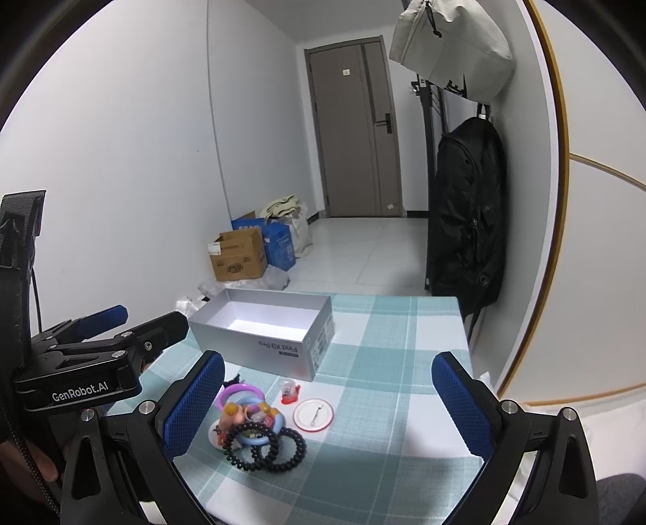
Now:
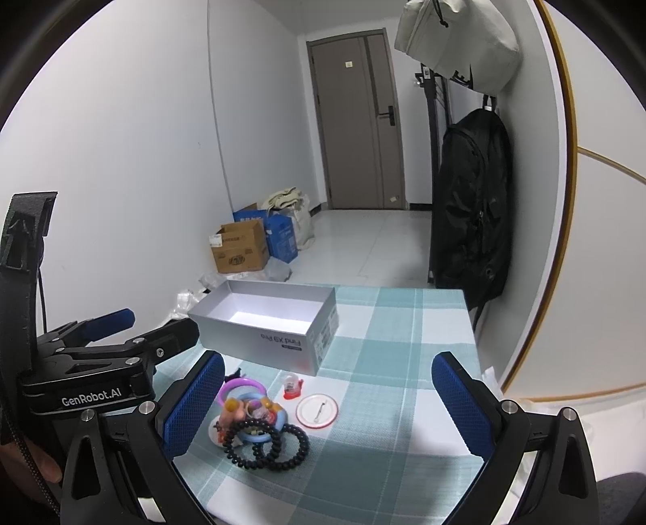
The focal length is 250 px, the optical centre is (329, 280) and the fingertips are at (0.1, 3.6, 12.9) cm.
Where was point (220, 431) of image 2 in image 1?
[220, 434]
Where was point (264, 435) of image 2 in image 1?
[262, 438]
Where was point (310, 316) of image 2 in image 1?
[306, 323]
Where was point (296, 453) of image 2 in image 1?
[293, 455]
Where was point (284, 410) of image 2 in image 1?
[281, 414]
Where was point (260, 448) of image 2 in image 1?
[258, 451]
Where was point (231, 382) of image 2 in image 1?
[231, 387]
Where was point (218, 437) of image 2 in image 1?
[218, 440]
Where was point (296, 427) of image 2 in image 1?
[294, 430]
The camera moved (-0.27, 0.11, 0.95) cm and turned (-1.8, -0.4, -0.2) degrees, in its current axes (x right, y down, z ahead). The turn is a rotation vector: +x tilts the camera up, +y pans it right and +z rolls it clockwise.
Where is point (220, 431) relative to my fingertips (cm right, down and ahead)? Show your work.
Same point in image 1: (220, 434)
Lens distortion: too large to triangulate
Depth by eye ≈ 19.4 cm
Right of the camera ≈ -10.6 cm
Down from the camera ≈ 14.8 cm
From the fingertips = (right, down, depth) - fingertips = (-10.6, 14.8, 19.4) - (0.1, 3.6, 12.9) = (-10.7, 11.2, 6.5) cm
Would closing now pinch that exact spot? no
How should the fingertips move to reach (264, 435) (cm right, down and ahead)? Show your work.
Same point in image 1: (262, 438)
Lens distortion: too large to triangulate
Depth by eye ≈ 18.7 cm
Right of the camera ≈ -5.8 cm
Down from the camera ≈ 13.9 cm
From the fingertips = (right, down, depth) - fingertips = (-5.8, 13.9, 18.7) - (0.1, 3.6, 12.9) = (-5.9, 10.3, 5.8) cm
Would closing now pinch that exact spot? no
